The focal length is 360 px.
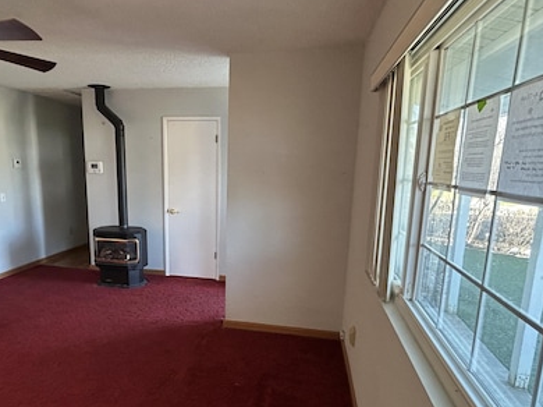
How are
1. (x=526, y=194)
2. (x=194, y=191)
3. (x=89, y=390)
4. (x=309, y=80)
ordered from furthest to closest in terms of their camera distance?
(x=194, y=191)
(x=309, y=80)
(x=89, y=390)
(x=526, y=194)

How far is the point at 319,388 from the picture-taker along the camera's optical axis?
2454 millimetres

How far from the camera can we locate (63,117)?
547 cm

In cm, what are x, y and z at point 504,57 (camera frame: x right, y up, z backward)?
(61, 38, -109)

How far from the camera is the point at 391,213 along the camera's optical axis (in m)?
1.85

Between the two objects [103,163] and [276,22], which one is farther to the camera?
[103,163]

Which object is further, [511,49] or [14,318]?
[14,318]

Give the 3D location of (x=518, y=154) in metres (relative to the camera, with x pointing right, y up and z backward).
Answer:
(0.55, 0.11, -0.91)

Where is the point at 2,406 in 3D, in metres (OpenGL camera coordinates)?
(-1.67, -1.26, -1.99)

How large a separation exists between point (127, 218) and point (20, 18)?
2728 millimetres

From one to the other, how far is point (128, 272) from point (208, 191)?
1.40 meters

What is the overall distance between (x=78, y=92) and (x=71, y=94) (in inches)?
8.3

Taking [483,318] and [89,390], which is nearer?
[483,318]

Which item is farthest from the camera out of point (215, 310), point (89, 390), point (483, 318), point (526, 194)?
point (215, 310)

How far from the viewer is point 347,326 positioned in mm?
2872

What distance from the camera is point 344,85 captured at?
9.99 ft

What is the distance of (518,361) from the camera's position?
88 centimetres

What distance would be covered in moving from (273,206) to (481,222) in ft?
7.12

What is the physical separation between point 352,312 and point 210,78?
2.83m

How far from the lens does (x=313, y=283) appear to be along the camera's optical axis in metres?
3.23

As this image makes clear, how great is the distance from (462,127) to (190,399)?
210 cm

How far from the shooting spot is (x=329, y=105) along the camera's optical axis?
3074 mm

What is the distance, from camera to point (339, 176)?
123 inches
